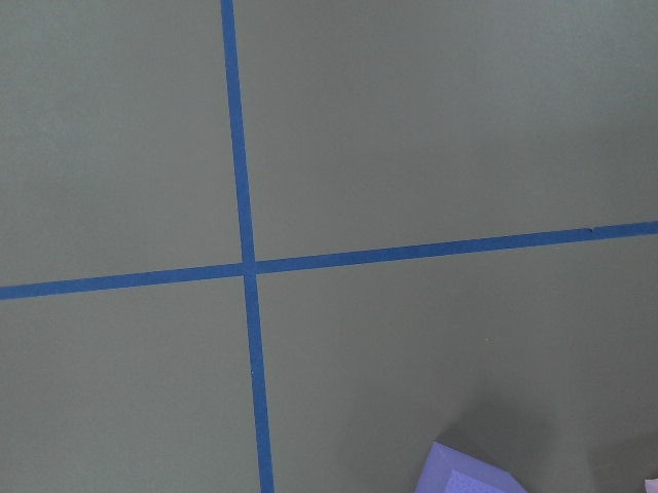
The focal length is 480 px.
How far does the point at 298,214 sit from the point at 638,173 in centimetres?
26.8

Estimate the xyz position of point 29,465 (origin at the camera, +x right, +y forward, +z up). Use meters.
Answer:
(-0.228, 0.360, -0.165)

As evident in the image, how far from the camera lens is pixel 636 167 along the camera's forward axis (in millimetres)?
372

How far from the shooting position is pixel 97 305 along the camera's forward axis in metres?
0.370

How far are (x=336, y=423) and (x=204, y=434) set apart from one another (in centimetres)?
10.1

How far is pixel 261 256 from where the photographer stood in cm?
37.1

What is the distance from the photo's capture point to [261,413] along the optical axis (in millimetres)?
361

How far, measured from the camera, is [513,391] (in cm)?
36.0

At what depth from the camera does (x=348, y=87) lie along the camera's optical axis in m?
0.381

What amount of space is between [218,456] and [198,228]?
174 millimetres

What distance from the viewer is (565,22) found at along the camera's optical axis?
0.384m

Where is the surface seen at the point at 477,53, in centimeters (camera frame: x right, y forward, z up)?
(11.9, 38.2, 15.6)

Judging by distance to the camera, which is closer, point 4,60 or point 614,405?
point 614,405

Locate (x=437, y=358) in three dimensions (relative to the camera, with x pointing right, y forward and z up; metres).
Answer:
(0.082, 0.363, -0.084)

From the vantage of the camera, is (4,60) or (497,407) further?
(4,60)

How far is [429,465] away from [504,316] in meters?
0.123

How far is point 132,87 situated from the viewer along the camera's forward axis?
38.4 centimetres

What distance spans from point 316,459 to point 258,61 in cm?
31.4

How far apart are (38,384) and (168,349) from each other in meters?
0.103

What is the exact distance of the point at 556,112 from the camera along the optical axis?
1.237ft

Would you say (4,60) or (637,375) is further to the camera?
(4,60)
